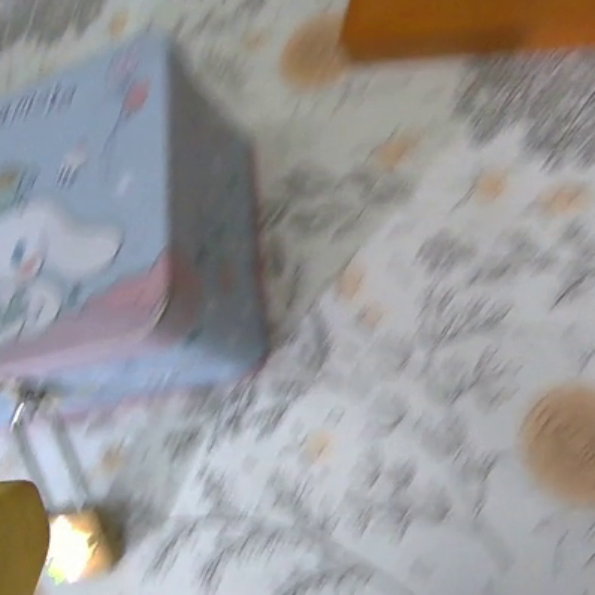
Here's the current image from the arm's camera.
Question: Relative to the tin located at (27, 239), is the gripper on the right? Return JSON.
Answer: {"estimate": true}

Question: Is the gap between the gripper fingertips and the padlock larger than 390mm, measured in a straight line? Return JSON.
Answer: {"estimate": false}

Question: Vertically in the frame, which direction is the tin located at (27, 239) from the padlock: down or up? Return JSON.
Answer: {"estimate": "up"}

